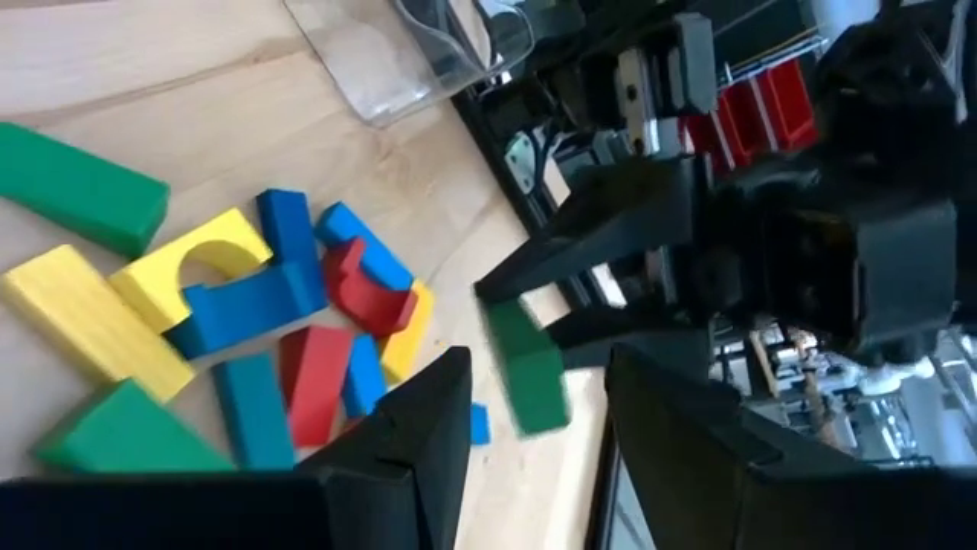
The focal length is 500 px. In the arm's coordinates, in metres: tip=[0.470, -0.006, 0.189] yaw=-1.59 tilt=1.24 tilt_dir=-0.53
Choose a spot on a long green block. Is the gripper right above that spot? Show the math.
Long green block: pixel (527, 352)
Where the gripper would land: (130, 475)
Error right in the picture ≈ 0.016 m
Error up in the picture ≈ 0.012 m
Picture right, in the arm's axes = (cos(yaw), sin(yaw)) = (cos(-1.59), sin(-1.59)) = (-0.019, -1.000)
Picture up, in the arm's axes = (-sin(yaw), cos(yaw)) = (1.000, -0.019)
Move = error right * picture right + error up * picture up = 0.016 * (-0.019, -1.000) + 0.012 * (1.000, -0.019) = (0.012, -0.016) m
Target = tip + move = (0.470, -0.006) + (0.012, -0.016) = (0.482, -0.022) m
Distance to move = sqrt(0.012^2 + (-0.016)^2) = 0.02000 m
Lined up (within 0.02 m)? 0.02000 >= 0.02, so no
